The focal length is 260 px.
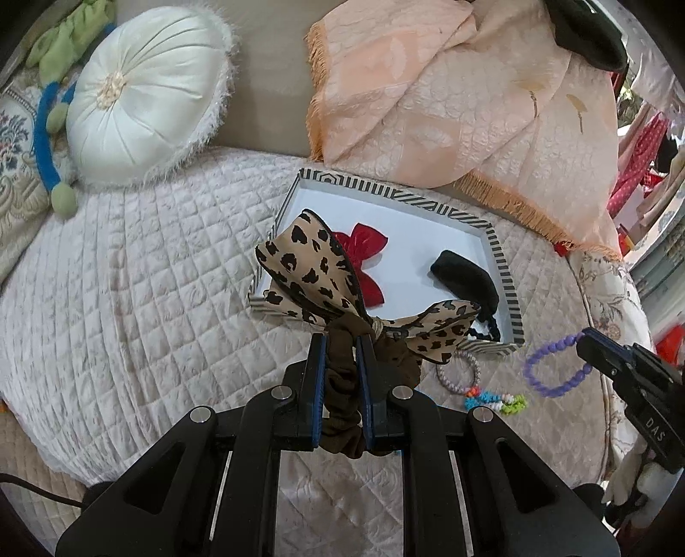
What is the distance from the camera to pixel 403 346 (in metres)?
0.142

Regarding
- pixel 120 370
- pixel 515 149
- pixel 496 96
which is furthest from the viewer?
pixel 515 149

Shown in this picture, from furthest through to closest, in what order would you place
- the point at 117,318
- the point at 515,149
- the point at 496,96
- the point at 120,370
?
the point at 515,149, the point at 496,96, the point at 117,318, the point at 120,370

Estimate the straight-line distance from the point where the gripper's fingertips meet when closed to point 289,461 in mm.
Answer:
141

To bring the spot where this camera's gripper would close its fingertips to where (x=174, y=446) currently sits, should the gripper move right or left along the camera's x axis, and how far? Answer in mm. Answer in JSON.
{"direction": "left", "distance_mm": 44}

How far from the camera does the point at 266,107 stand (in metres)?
0.419

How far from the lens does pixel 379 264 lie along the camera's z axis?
335 millimetres

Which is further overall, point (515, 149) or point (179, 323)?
point (515, 149)

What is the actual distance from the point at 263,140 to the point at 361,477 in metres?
0.573

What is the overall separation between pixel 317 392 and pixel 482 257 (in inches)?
15.84

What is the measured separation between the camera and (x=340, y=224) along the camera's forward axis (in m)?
0.363

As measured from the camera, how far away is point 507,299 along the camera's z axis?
32.0cm

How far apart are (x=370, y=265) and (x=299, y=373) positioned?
0.818 feet

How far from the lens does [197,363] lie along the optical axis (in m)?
0.223

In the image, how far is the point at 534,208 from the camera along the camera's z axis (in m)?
0.448

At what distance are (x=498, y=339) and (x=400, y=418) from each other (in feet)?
0.955

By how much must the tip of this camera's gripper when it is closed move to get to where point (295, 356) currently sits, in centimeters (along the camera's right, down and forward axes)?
(-4.2, 3.9, 12.0)

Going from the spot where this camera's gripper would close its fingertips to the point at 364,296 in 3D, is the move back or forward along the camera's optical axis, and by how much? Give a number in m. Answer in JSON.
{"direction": "forward", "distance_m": 0.149}

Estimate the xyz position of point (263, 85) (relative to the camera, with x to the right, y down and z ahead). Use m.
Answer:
(-0.141, -0.368, 0.385)

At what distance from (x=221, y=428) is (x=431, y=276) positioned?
0.324 meters

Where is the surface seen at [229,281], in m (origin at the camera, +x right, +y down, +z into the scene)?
(-0.125, 0.000, 0.286)

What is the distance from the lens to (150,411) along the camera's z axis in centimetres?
18.0

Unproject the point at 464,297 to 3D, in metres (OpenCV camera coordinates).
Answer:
(0.166, 0.022, 0.324)

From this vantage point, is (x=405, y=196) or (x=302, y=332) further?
(x=405, y=196)

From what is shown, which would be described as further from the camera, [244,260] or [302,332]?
[244,260]

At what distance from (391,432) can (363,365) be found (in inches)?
1.33

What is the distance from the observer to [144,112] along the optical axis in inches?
10.36
